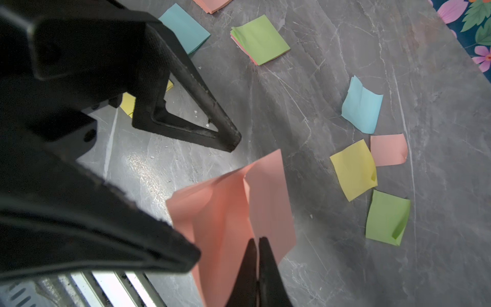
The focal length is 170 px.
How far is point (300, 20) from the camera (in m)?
0.319
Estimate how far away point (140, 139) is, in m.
0.255
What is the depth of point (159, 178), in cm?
25.2
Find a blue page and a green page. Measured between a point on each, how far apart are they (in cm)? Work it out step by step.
Blue page: at (362, 103), depth ~ 30.7 cm
Green page: at (258, 36), depth ~ 29.5 cm
Difference across the image ~ 21.3 cm
Depth difference = 30.7 - 29.5 = 1.2 cm
Straight-line distance = sqrt(difference across the image**2 + depth difference**2) = sqrt(21.3**2 + 1.2**2) = 21.3 cm
